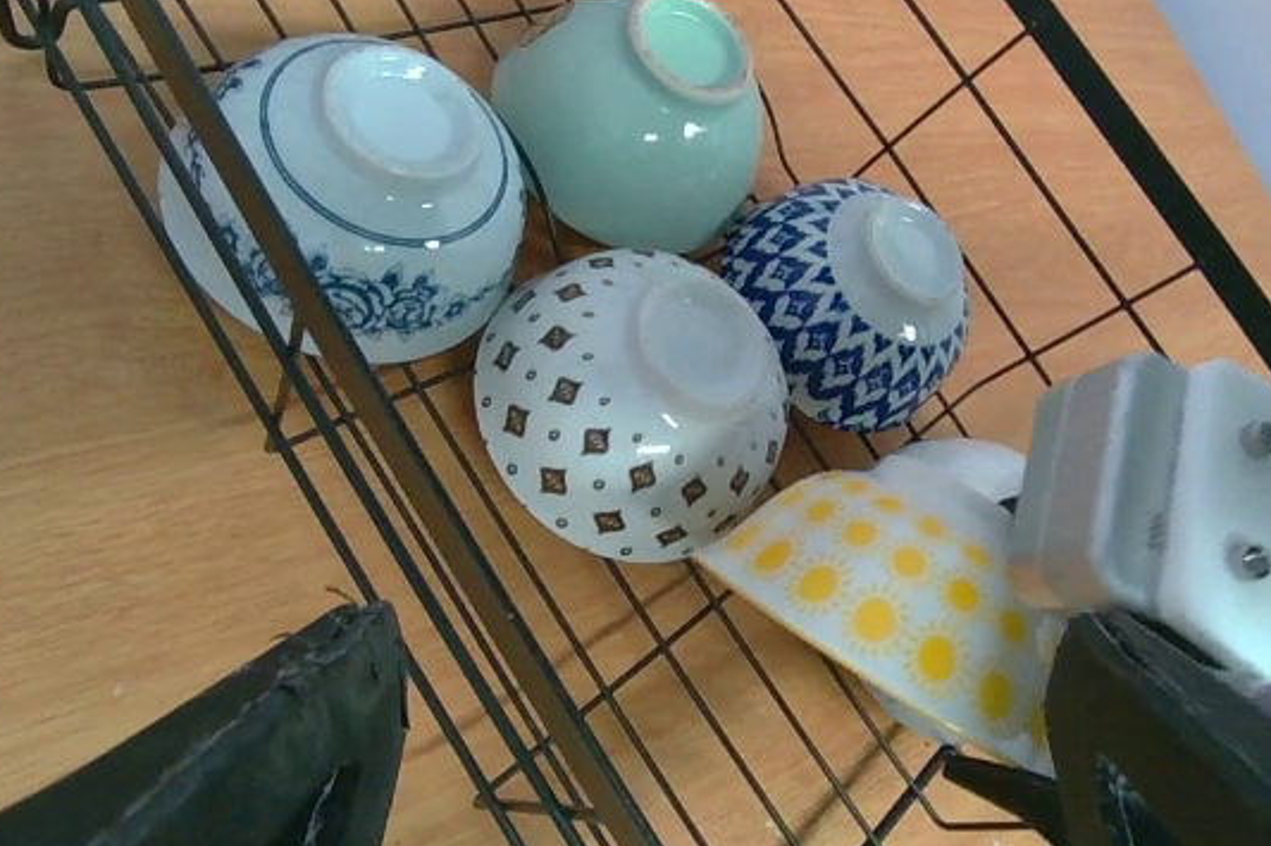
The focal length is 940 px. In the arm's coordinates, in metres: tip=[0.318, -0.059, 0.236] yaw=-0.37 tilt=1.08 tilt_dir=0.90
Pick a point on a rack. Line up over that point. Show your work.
Rack: at (656, 751)
Spot straight below the gripper: (334, 803)
Offset right in the picture: about 0.102 m
Offset up in the picture: about 0.022 m
Picture right, in the arm's axes = (cos(yaw), sin(yaw)) = (cos(-0.37), sin(-0.37)) = (0.932, -0.362)
Picture up, in the arm's axes = (-sin(yaw), cos(yaw)) = (0.362, 0.932)
Move = offset right * picture right + offset up * picture up = 0.102 * (0.932, -0.362) + 0.022 * (0.362, 0.932) = (0.103, -0.016) m
Target = tip + move = (0.318, -0.059) + (0.103, -0.016) = (0.421, -0.075) m
Length of the move = sqrt(0.103^2 + (-0.016)^2) = 0.104 m
Lined up before the move (within 0.02 m)? 0.104 >= 0.02, so no
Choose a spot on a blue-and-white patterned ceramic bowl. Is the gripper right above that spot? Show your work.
Blue-and-white patterned ceramic bowl: at (847, 265)
Spot straight below the gripper: (334, 803)
Offset right in the picture: about 0.138 m
Offset up in the picture: about 0.193 m
Picture right, in the arm's axes = (cos(yaw), sin(yaw)) = (cos(-0.37), sin(-0.37)) = (0.932, -0.362)
Picture up, in the arm's axes = (-sin(yaw), cos(yaw)) = (0.362, 0.932)
Move = offset right * picture right + offset up * picture up = 0.138 * (0.932, -0.362) + 0.193 * (0.362, 0.932) = (0.198, 0.130) m
Target = tip + move = (0.318, -0.059) + (0.198, 0.130) = (0.516, 0.071) m
Length of the move = sqrt(0.198^2 + 0.130^2) = 0.237 m
Lined up (within 0.02 m)? 0.237 >= 0.02, so no
